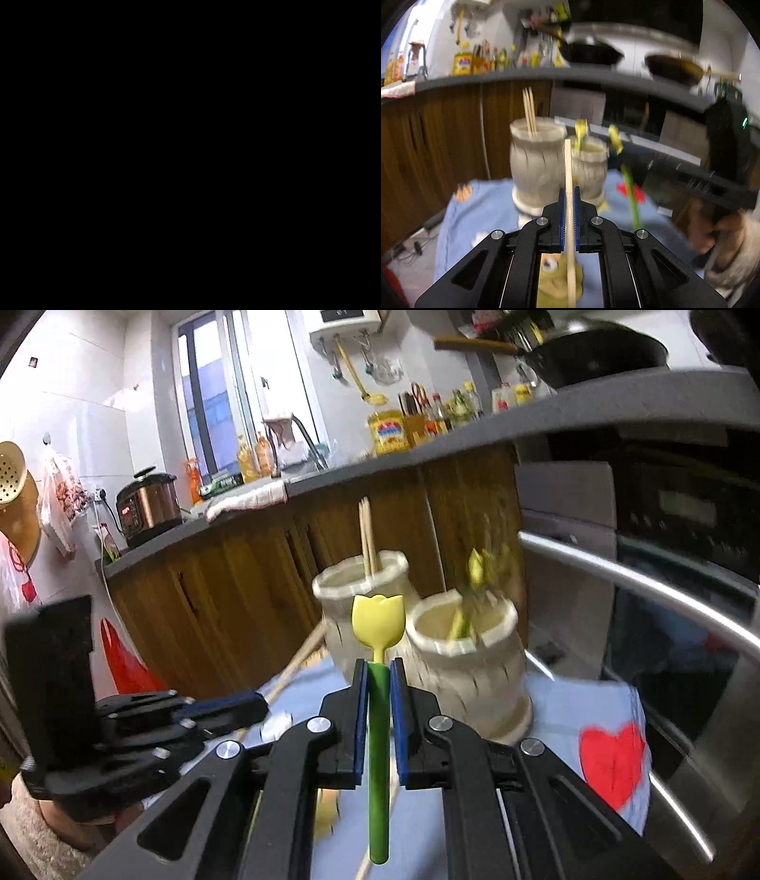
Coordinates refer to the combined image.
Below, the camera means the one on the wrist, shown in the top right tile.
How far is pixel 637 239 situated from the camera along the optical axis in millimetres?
60

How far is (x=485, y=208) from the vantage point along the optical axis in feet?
0.745

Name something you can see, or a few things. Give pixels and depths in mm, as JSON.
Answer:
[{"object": "taller jar", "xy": [535, 164], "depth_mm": 191}, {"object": "wooden chopstick", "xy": [568, 171], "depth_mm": 144}, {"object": "blue cloth", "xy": [494, 208], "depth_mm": 233}]

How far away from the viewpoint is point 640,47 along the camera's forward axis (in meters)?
0.694

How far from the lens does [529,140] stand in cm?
18.2

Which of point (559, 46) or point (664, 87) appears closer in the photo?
point (664, 87)

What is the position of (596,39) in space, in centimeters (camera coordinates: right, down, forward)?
(12.9, -56.6, 55.3)

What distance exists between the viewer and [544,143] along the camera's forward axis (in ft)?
0.614

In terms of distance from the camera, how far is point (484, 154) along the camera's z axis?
2.685 feet

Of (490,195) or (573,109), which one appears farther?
(573,109)

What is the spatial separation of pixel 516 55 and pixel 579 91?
94.5 cm

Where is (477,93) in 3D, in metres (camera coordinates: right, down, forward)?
(-0.511, -0.339, 0.640)

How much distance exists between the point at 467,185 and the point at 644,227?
0.388 metres

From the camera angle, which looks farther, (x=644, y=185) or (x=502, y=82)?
(x=502, y=82)

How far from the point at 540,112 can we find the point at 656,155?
0.438m

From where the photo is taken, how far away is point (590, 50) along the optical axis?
53.9cm

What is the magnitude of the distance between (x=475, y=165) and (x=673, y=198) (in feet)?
3.395

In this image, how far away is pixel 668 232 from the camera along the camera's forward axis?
0.710ft
